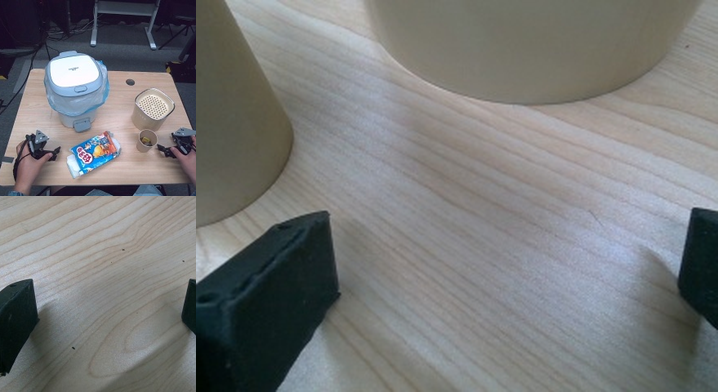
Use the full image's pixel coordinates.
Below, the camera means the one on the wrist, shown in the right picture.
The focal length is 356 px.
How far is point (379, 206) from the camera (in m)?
0.106
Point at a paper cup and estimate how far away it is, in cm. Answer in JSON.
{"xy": [196, 115], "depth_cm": 8.1}
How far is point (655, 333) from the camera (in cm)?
9.0
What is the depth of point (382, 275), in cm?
9.7
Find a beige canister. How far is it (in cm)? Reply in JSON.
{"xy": [531, 45], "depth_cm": 10.3}
